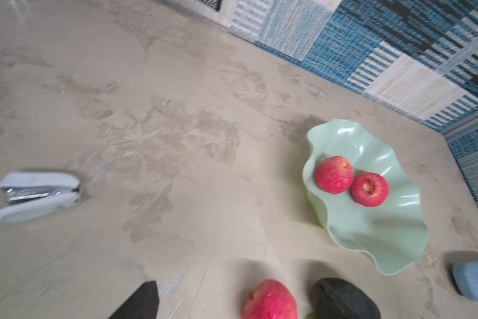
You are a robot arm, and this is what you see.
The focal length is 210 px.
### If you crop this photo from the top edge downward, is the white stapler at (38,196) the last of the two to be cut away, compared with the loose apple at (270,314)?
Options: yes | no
no

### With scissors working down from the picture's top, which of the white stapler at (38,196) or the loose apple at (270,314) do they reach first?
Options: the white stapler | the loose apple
the white stapler

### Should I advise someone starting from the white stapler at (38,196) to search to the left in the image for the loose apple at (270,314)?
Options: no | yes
no

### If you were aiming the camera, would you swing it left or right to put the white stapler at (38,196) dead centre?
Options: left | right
left

